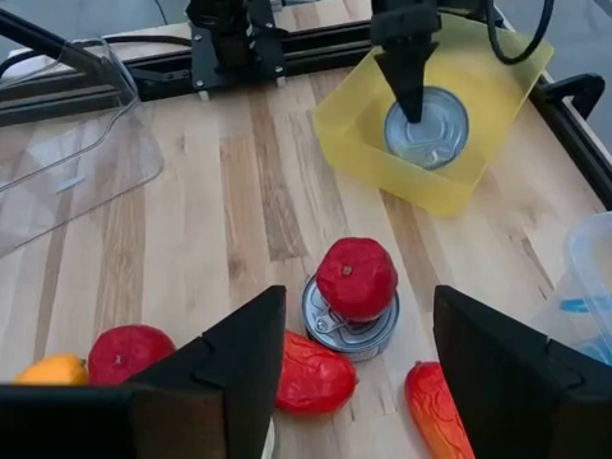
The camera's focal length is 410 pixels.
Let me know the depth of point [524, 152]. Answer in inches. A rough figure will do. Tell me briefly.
The range from the camera to point [524, 152] is 19 inches.
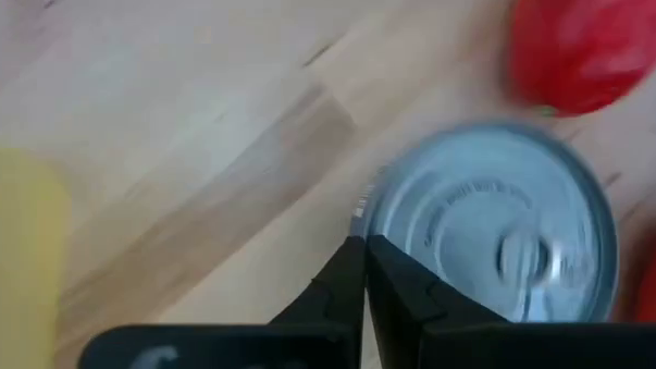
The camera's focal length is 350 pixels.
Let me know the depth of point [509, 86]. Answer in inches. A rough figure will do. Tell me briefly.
The range from the camera to point [509, 86] is 6 inches.
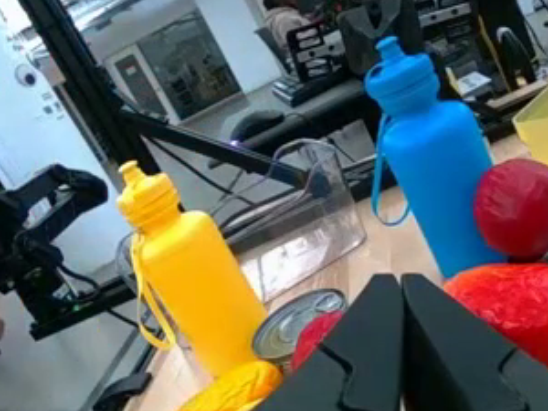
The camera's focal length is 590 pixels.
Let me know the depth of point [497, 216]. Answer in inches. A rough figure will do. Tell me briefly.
The range from the camera to point [497, 216] is 15 inches.
